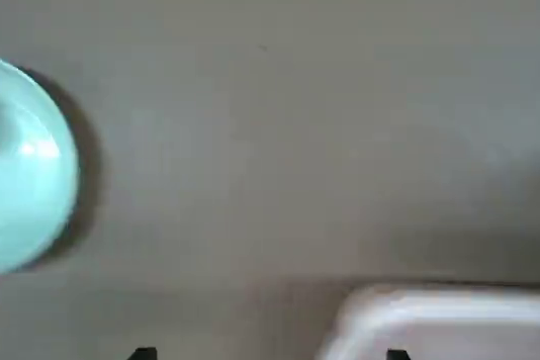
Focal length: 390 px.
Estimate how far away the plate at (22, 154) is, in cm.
35.7
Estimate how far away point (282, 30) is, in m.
0.36
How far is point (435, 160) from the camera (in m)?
0.36
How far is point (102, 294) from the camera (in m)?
0.39
